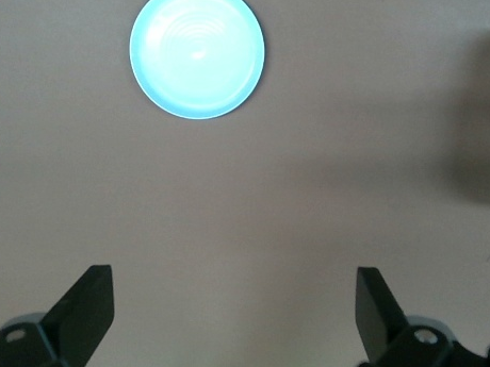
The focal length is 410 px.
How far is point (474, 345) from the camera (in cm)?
65.5
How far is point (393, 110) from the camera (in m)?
0.588
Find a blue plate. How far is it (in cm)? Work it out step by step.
Position in the image: (196, 50)
Endpoints: (130, 50), (263, 50)
Size in pixels = 263 - 130 = 133 px
Real size ≈ 18.2 cm
Distance = focal length · real size / size in pixels = 410 · 18.2 / 133 = 56.1 cm
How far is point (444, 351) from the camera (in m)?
0.099
